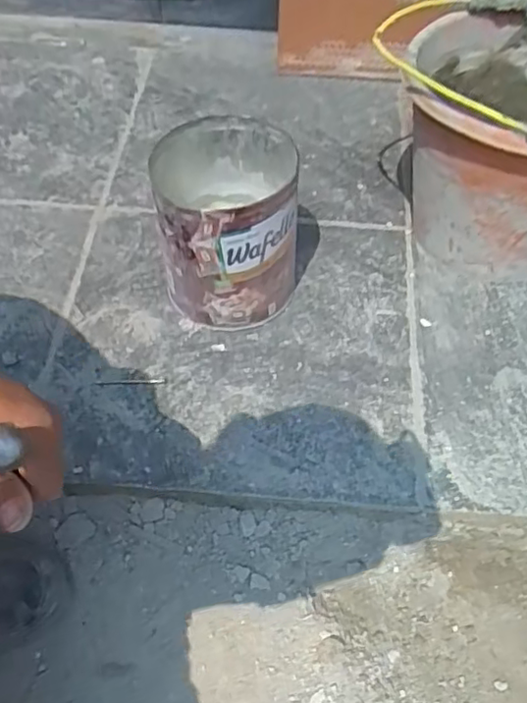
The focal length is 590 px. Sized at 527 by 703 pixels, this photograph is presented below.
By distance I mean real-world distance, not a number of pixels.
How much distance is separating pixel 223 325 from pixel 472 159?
304mm

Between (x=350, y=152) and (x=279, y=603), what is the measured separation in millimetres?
654

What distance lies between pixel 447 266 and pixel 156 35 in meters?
0.697

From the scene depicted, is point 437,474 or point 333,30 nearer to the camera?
point 437,474

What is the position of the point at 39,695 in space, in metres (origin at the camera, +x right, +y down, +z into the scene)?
(-0.207, 0.317, 0.499)

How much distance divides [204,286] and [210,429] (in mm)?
151

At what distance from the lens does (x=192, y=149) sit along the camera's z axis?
68.2 cm

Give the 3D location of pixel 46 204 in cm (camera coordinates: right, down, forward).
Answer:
(-28.5, -18.3, 83.7)

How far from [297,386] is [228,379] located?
7.6 centimetres

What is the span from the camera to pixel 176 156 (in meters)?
0.674

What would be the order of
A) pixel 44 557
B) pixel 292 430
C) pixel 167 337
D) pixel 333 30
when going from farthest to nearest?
pixel 333 30 → pixel 167 337 → pixel 292 430 → pixel 44 557

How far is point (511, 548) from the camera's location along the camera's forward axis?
23.63 inches

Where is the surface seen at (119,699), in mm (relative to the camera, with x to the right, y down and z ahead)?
(-132, 316, 491)

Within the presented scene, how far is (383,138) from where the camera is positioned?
933 millimetres

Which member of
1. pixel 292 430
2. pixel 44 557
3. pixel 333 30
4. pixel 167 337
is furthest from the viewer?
pixel 333 30

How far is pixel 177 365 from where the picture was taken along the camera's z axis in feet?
2.169

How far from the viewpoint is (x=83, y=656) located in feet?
1.686

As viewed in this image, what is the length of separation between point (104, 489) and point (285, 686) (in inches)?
10.08

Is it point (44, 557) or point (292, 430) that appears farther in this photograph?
point (292, 430)

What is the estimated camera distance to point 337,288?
741 mm

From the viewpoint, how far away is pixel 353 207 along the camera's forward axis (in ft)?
2.747

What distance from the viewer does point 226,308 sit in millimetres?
668

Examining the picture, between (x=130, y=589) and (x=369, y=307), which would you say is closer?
(x=130, y=589)
